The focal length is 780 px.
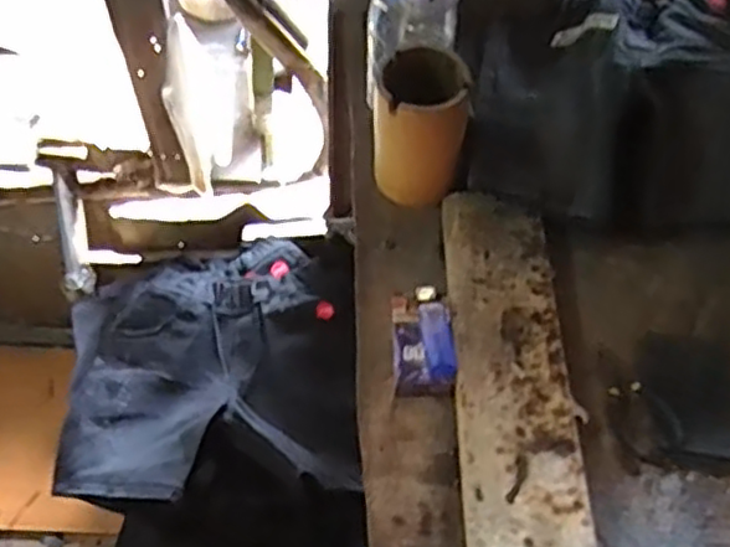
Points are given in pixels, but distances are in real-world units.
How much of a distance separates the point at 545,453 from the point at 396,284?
0.207 meters

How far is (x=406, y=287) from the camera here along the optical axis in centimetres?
72.7

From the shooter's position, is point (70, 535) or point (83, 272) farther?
point (70, 535)

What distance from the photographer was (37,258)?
4.905 feet

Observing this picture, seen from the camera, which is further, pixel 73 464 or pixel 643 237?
pixel 73 464

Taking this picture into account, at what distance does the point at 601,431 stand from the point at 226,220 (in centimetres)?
78.5

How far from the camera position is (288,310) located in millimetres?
1067

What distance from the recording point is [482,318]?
0.688m

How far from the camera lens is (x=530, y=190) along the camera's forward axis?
29.59 inches

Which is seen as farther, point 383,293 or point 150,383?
point 150,383

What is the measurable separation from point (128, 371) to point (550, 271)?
2.056 ft

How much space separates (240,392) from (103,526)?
590 mm

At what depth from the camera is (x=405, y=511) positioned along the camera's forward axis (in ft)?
2.004

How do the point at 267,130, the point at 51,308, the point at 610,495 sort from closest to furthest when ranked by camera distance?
1. the point at 610,495
2. the point at 267,130
3. the point at 51,308

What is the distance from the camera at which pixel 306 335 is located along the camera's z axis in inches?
41.38

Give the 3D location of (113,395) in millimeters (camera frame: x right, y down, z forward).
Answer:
(-339, 164, 1053)

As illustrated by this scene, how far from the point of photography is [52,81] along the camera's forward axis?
1376 millimetres

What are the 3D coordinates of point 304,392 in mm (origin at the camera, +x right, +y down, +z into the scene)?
(-80, 157, 1030)

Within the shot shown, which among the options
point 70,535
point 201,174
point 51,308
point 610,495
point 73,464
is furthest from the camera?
point 51,308

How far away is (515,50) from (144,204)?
0.721 meters

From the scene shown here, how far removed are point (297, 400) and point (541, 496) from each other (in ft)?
1.599

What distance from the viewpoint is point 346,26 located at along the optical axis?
0.911 m

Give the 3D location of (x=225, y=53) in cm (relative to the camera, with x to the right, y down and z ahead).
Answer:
(-24.3, -38.2, 135.5)
